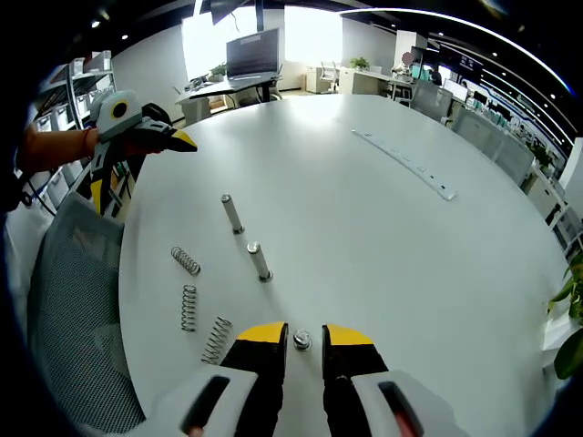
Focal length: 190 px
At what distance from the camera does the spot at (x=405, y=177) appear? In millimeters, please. About 321 millimeters
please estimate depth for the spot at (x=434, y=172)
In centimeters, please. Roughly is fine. About 34 centimeters
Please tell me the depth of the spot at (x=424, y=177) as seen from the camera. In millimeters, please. About 328 millimeters
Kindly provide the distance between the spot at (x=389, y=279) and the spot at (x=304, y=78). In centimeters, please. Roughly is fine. About 490 centimeters
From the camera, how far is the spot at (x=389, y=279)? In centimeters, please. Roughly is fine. About 20 centimeters
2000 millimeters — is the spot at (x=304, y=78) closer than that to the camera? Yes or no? No
